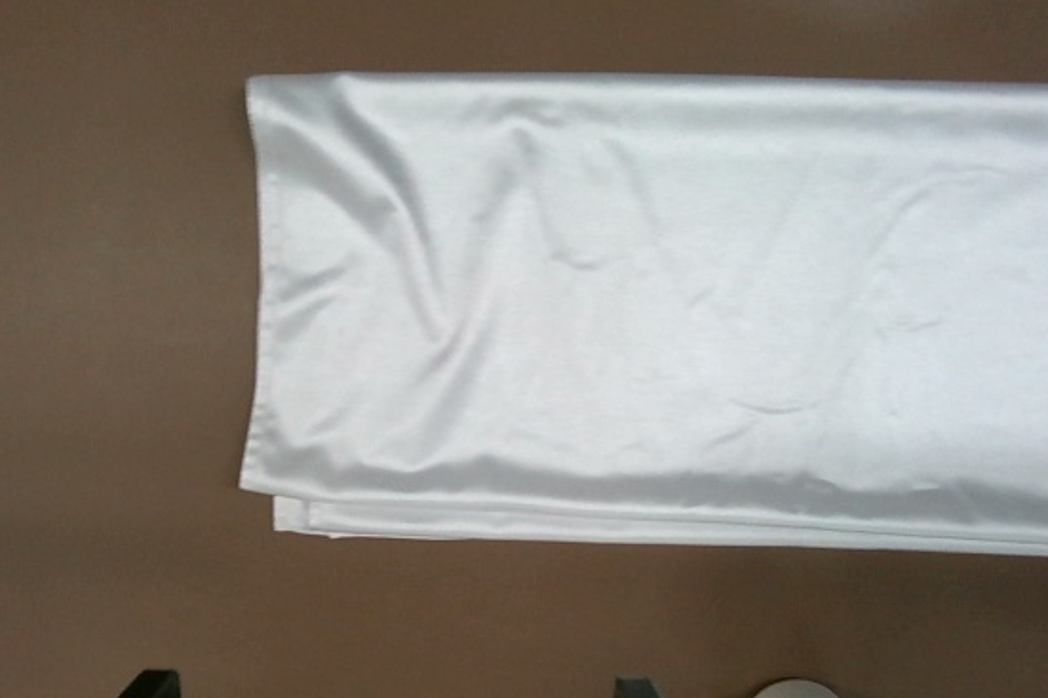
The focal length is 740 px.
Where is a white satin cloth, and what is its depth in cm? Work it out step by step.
Location: (577, 309)
Endpoints: (643, 540), (652, 78)
Span in pixels = √((652 - 643)² + (540 - 78)²) = 462 px
True span ≈ 35.0 cm
Distance = focal length · true span / span in pixels = 740 · 35.0 / 462 = 56.1 cm
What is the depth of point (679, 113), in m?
0.547
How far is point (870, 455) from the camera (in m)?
0.567
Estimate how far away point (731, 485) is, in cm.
57.1
